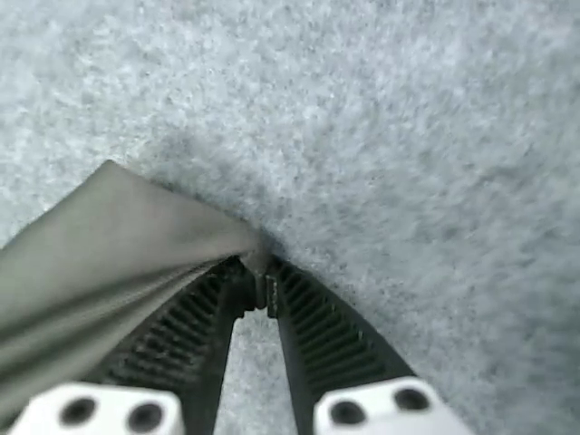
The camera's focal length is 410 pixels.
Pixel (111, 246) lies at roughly 12.6 cm from the camera.
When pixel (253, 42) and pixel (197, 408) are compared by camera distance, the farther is pixel (253, 42).
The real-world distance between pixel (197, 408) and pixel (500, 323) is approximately 8.7 cm.
